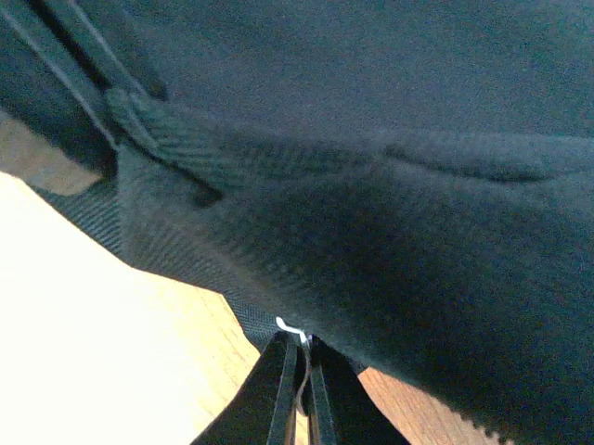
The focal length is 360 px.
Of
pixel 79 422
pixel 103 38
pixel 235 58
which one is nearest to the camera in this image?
pixel 103 38

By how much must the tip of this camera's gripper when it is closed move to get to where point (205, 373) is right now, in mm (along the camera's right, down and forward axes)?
(-46, 40, 80)

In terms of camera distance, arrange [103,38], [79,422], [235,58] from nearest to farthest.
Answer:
[103,38] < [235,58] < [79,422]

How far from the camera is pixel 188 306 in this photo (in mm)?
183

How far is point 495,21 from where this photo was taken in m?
0.13

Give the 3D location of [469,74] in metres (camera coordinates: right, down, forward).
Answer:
(0.059, -0.051, 0.125)

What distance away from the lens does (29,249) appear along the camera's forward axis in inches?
7.26

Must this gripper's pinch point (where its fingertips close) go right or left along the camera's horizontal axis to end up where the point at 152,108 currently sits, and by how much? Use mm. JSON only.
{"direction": "left", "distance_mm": 18}

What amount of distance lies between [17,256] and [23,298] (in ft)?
0.07

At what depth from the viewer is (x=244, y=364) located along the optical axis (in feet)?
0.58

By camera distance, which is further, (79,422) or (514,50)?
(79,422)

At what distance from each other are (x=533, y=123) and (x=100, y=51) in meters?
0.14

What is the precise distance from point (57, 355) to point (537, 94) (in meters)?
0.23

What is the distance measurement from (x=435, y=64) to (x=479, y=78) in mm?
17

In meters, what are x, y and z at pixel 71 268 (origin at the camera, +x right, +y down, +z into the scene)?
(-0.115, 0.024, 0.184)

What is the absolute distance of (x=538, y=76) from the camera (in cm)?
13.0

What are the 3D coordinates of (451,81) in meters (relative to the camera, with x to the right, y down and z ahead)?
(0.053, -0.048, 0.124)

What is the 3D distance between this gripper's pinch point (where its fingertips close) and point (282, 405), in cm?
3.0

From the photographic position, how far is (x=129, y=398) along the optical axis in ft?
0.56

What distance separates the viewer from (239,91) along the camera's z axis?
0.382 ft

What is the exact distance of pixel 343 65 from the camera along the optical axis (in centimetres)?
12.1

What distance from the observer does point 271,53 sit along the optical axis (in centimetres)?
12.0

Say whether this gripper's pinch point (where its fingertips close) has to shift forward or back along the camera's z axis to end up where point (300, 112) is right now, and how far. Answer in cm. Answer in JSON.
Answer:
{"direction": "forward", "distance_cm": 2.2}

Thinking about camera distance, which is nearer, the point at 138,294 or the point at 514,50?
the point at 514,50

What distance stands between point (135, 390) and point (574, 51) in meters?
0.23

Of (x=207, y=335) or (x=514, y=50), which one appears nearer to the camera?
(x=514, y=50)
